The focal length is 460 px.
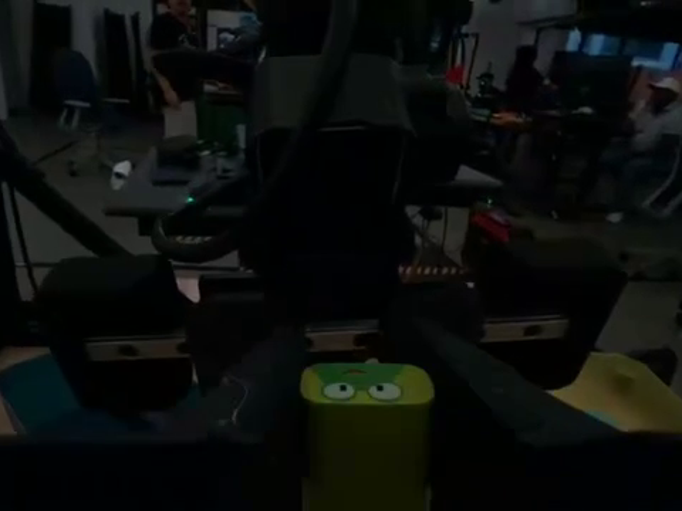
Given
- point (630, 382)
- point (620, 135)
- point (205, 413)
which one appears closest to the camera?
point (205, 413)

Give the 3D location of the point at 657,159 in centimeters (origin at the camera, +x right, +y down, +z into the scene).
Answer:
(238.4, -72.5, 360.5)

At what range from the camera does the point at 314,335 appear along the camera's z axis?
152mm

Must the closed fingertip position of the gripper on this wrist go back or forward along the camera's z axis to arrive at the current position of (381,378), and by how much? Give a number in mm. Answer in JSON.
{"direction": "back", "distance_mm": 24}

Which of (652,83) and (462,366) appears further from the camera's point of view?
(652,83)

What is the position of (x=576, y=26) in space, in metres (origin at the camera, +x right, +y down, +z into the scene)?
(2.142, -2.097, 4.324)

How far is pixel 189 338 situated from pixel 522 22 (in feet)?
17.042

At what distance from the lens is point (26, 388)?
378 mm

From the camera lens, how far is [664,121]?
3.594 metres

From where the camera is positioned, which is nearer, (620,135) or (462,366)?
(462,366)

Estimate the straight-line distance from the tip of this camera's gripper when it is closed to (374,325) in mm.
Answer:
48

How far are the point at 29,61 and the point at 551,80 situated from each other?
533.8cm

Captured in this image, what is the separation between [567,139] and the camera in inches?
168.53

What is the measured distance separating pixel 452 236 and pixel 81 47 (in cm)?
426.6

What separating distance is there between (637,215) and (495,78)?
1824 millimetres

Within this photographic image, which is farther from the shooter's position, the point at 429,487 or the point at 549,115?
the point at 549,115

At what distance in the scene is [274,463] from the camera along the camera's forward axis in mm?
66

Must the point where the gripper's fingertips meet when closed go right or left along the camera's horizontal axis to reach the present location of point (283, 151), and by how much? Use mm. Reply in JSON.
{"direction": "left", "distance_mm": 21}

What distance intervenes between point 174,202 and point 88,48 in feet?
16.199

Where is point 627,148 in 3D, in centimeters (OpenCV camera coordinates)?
(232.9, -87.5, 388.0)

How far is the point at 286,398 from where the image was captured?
0.238 ft

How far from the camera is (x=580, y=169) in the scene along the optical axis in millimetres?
4278

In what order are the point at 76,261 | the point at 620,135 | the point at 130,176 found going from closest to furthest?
the point at 76,261 → the point at 130,176 → the point at 620,135

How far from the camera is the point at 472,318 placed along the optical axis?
142 mm

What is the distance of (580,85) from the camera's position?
424.2cm

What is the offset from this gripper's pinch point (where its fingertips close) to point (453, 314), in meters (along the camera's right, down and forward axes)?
(0.030, -0.002, 0.031)

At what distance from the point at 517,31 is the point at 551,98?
749 millimetres
